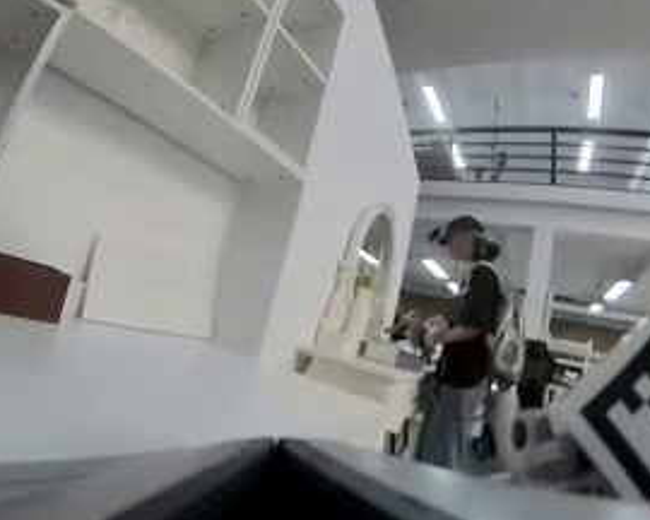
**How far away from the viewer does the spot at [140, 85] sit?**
631 mm.

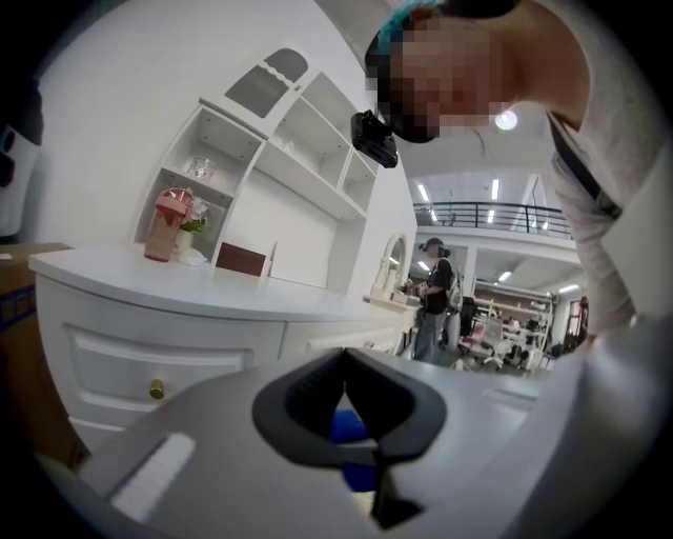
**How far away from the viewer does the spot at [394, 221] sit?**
1770 mm.

